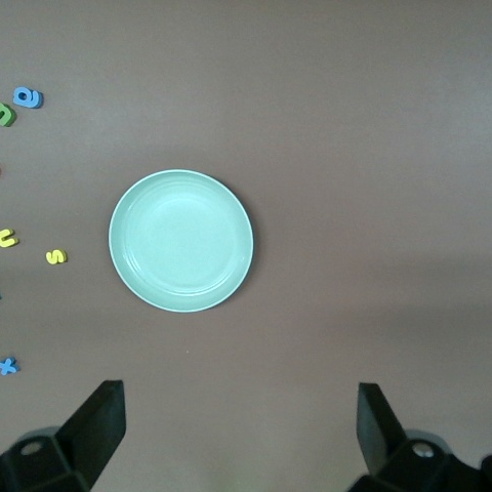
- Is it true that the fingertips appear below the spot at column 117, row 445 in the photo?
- No
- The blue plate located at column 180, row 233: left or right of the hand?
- Left
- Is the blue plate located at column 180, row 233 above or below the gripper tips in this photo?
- Above
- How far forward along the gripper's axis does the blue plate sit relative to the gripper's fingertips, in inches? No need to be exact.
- About 16 inches
